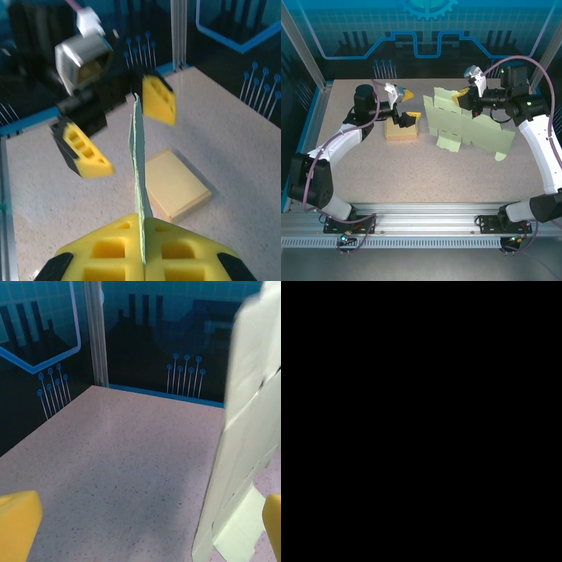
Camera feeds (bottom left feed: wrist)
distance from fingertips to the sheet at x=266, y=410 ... 9.7 centimeters.
